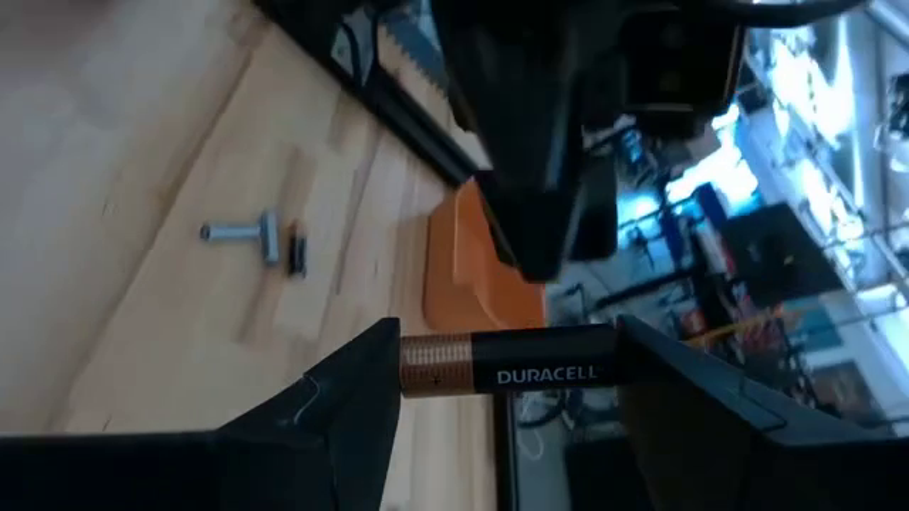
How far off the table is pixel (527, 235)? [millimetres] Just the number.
239

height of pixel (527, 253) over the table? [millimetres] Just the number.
238

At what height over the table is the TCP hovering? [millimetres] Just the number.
238

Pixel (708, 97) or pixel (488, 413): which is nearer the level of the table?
pixel (488, 413)

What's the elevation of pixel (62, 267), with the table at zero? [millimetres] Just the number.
0

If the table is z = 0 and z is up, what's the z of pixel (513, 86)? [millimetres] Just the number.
256

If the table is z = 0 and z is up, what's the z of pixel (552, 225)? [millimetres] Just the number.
246

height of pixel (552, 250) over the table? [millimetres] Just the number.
244

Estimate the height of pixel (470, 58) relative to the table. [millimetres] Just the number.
248

